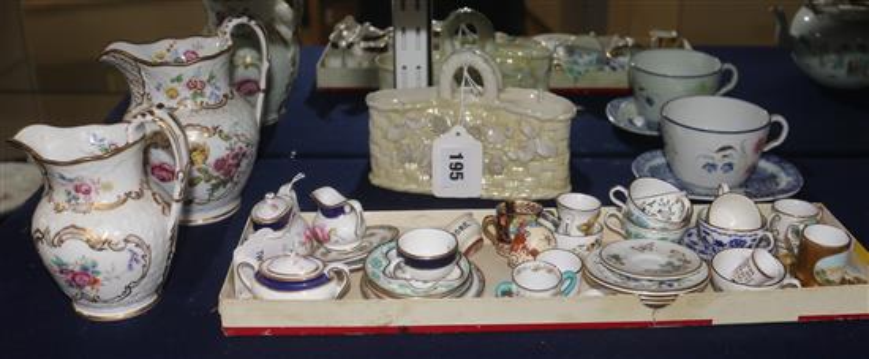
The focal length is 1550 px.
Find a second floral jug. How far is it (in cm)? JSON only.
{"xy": [198, 114], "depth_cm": 153.4}
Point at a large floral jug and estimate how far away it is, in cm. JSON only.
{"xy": [106, 212], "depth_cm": 137.4}
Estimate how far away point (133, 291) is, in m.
1.40
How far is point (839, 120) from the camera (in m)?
1.84
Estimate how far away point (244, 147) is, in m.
1.56
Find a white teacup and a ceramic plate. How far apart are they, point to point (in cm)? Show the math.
White teacup: at (716, 139), depth ≈ 159.7 cm
Ceramic plate: at (754, 187), depth ≈ 164.0 cm
Offset across the image ≈ 6.9 cm
Depth offset = 164.0 − 159.7 = 4.3 cm
Distance = √(offset across the image² + depth offset²) = √(6.9² + 4.3²) = 8.1 cm
